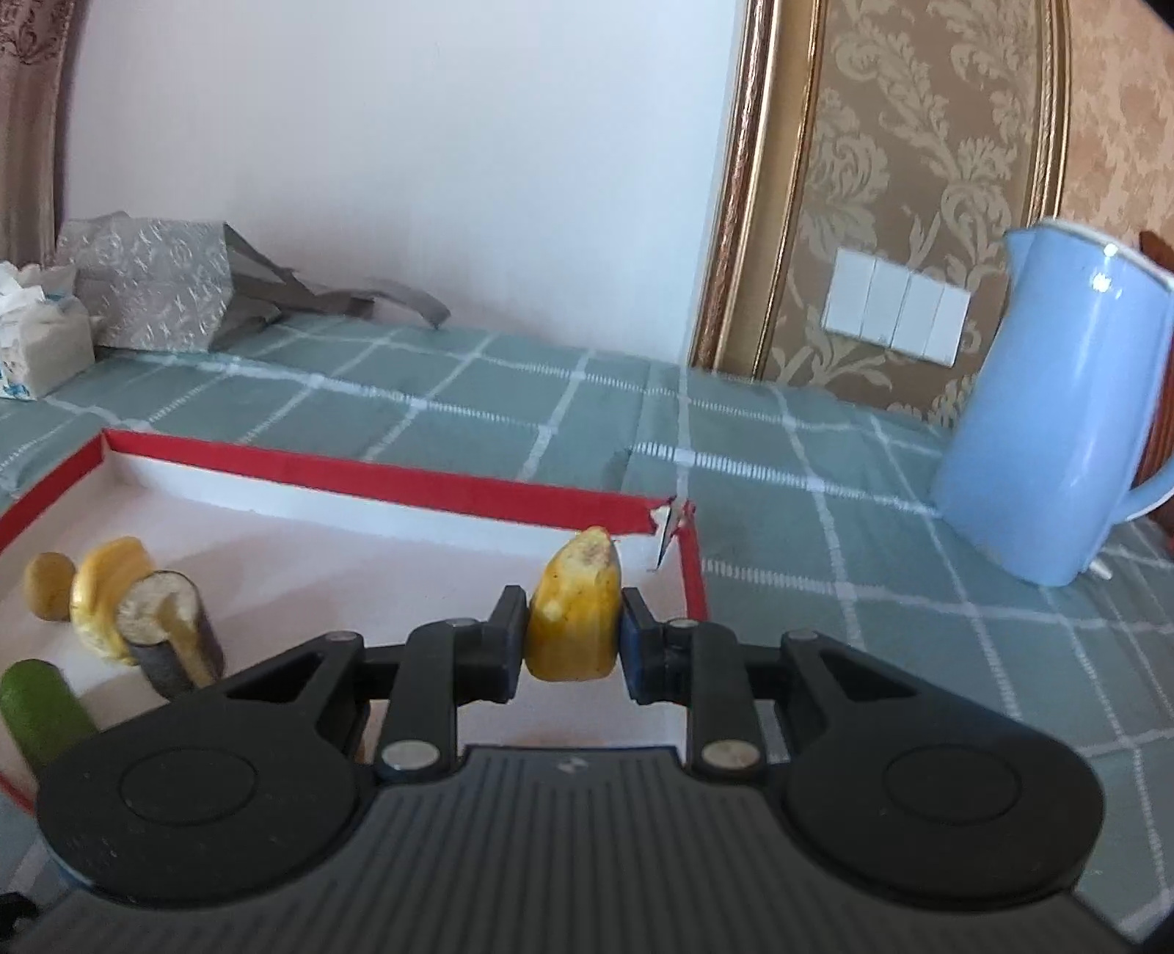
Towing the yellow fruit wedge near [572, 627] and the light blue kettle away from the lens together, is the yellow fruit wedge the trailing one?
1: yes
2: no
1
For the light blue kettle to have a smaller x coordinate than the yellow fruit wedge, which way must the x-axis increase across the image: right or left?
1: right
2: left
2
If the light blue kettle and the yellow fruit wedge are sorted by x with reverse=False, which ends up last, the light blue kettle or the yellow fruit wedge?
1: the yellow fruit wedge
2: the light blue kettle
2
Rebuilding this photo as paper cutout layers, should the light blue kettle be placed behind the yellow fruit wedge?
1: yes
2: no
1
